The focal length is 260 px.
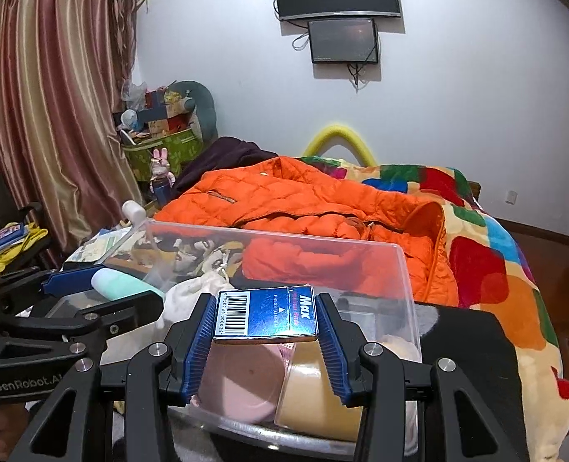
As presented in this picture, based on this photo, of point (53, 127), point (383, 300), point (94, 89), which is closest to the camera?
point (383, 300)

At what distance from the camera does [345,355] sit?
0.07m

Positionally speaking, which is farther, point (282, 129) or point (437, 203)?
point (282, 129)

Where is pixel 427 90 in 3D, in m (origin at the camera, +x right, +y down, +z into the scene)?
(0.869, -0.828, 1.184)

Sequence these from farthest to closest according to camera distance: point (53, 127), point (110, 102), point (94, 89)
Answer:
point (110, 102) > point (94, 89) > point (53, 127)

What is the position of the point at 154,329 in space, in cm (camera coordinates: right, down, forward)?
(-9.5, 7.3, 16.3)

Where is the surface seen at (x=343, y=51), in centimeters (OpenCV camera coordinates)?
(35.9, -101.8, 117.3)

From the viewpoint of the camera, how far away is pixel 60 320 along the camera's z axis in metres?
0.07

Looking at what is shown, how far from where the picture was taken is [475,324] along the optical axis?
200mm

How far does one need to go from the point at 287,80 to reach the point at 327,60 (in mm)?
314

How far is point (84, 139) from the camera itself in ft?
4.12

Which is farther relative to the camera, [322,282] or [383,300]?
[322,282]

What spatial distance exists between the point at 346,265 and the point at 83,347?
7.83 inches

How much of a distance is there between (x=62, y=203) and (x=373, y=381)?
188.4 centimetres

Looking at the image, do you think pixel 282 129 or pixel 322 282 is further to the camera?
pixel 282 129

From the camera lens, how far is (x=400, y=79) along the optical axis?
3.970 feet

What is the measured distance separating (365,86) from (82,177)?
1.91m

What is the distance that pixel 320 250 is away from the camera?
0.22 m

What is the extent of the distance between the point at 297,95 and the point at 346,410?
66.14 inches

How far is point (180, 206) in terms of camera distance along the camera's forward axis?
54.5cm

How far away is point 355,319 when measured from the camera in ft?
0.73

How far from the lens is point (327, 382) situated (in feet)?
0.33

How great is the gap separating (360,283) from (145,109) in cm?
184.3
